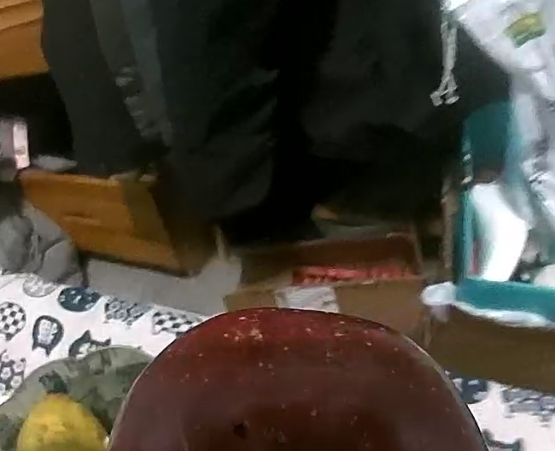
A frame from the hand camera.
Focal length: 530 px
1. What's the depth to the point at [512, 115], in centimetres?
Roughly 41.5 cm from the viewpoint.
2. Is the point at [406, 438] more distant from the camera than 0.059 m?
yes
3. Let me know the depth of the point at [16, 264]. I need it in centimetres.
Somewhere near 86.6 cm.
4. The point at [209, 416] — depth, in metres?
The depth is 0.079 m.
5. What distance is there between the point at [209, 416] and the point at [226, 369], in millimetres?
Best guess: 8 mm.
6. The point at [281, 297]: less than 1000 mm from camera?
yes
